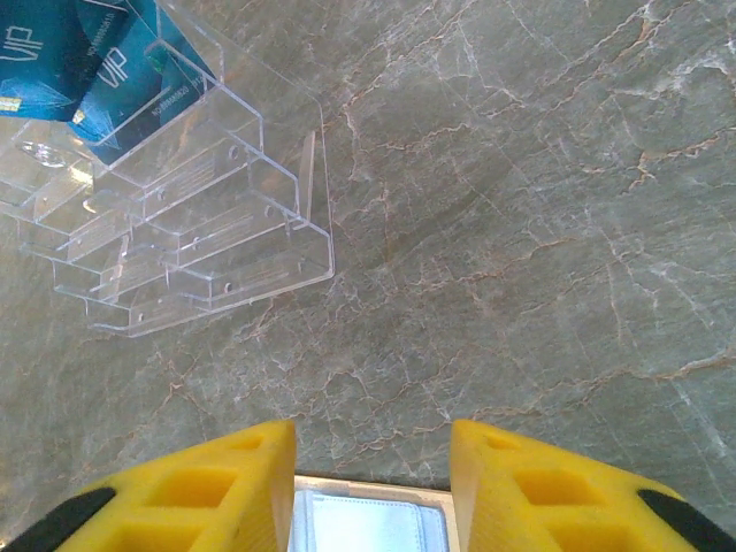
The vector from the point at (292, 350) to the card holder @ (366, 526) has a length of 0.091 m.
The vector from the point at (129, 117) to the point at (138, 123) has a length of 0.005 m.
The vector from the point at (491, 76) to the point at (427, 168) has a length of 0.048 m.
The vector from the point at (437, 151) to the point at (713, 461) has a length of 0.152 m.
